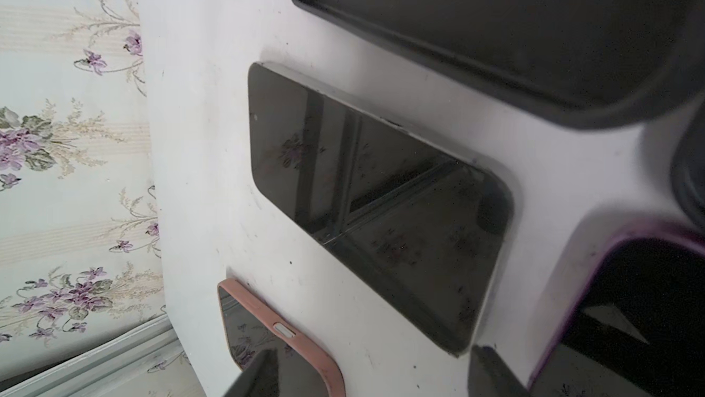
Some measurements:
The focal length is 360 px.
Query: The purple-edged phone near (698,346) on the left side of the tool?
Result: no
